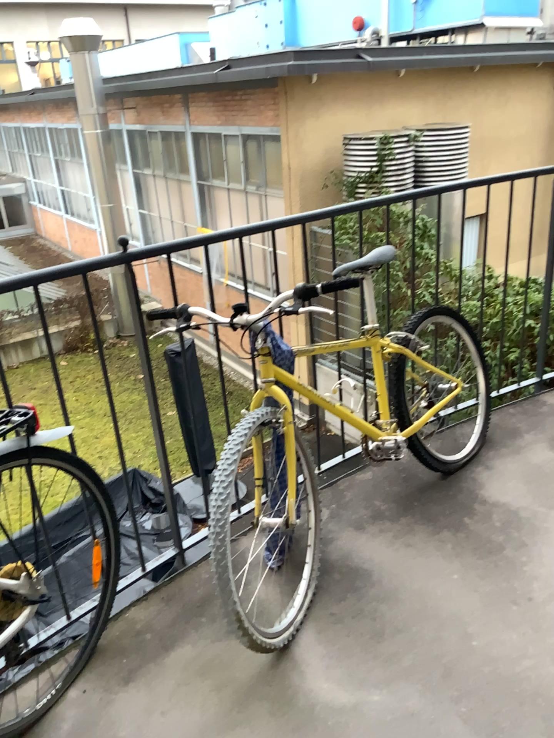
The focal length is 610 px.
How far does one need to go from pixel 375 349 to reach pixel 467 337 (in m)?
0.57

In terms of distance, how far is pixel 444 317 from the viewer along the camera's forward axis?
241cm

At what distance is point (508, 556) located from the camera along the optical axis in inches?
74.5

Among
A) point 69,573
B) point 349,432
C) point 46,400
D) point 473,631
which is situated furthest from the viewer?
point 349,432

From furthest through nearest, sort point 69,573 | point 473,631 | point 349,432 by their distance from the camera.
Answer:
point 349,432 → point 473,631 → point 69,573

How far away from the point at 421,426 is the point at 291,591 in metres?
0.74

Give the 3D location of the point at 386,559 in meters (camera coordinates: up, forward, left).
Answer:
(-0.62, 1.91, -0.35)

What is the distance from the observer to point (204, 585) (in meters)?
1.86

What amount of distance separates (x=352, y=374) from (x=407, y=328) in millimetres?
278

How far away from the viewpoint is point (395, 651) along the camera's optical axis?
161 centimetres

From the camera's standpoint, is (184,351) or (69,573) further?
(184,351)

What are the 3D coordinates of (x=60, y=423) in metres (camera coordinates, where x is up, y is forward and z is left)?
(-0.16, 1.55, 0.55)

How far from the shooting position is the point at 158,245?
1.61 meters

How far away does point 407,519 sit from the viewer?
2.09 m

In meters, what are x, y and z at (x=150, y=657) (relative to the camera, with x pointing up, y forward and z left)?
(-0.79, 1.63, 0.33)

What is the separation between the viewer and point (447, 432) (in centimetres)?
247

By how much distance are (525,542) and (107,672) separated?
130 centimetres

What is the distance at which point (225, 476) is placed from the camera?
1.45m

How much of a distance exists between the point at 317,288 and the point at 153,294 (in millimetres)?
459

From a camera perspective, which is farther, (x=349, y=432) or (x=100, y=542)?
(x=349, y=432)

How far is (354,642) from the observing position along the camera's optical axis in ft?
5.37

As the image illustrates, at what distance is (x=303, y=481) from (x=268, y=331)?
19.3 inches

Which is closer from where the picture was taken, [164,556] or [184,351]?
[184,351]
